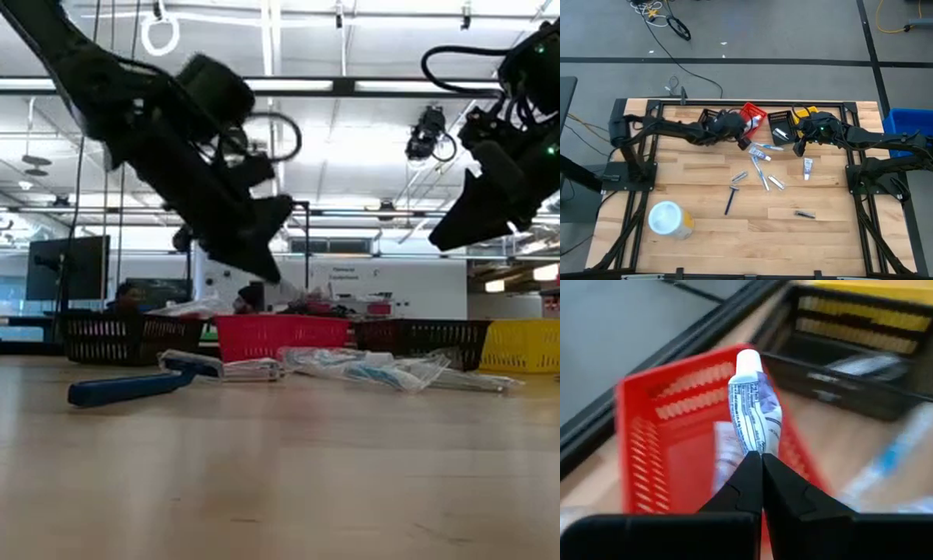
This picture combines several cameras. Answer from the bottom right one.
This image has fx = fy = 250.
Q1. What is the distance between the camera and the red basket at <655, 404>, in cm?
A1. The camera is 21.7 cm from the red basket at <655, 404>.

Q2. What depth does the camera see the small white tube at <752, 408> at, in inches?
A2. 5.2 in, roughly.

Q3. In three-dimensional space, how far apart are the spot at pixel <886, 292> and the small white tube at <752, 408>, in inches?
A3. roughly 8.3 in

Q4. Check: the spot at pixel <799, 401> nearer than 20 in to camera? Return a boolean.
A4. true

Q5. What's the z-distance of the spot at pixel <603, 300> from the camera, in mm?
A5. Somewhere near 1979 mm.

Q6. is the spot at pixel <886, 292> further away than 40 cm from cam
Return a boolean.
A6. false

